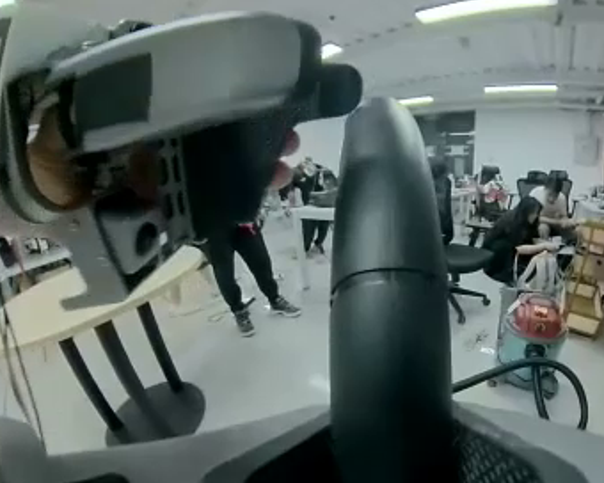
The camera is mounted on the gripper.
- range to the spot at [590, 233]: 0.93 metres
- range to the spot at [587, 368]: 0.80 metres
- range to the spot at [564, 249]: 1.47 metres
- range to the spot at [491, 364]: 1.09 metres
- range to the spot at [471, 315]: 1.60 metres
